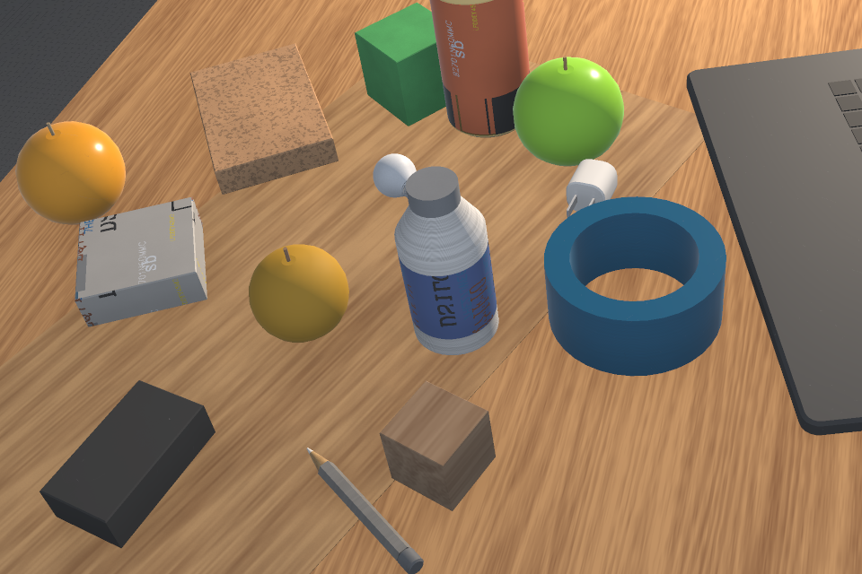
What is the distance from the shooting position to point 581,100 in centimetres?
74.7

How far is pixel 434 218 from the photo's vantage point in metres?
0.622

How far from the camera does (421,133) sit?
851 millimetres

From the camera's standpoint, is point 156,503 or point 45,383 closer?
point 156,503

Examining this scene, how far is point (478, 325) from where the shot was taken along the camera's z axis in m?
0.672

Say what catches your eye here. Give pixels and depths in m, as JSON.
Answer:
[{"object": "charger", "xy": [590, 185], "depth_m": 0.739}, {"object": "box", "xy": [261, 118], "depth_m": 0.854}]

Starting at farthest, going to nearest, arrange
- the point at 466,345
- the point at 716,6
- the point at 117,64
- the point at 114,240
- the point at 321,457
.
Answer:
the point at 117,64 > the point at 716,6 > the point at 114,240 > the point at 466,345 > the point at 321,457

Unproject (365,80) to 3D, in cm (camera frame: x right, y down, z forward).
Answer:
(-5.3, -16.6, 88.5)

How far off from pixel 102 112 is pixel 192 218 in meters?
0.219

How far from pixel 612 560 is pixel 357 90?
47.7 centimetres

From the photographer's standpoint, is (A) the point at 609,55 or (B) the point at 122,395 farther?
(A) the point at 609,55

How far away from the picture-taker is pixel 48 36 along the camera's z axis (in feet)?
9.221

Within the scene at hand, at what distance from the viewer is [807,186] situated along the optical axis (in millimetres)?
733

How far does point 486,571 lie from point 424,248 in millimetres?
181

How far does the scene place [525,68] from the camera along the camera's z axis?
31.87 inches

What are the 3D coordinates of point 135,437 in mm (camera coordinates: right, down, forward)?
(-171, 87, 637)

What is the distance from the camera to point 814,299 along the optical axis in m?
0.662

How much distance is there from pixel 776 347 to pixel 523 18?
29.9 cm
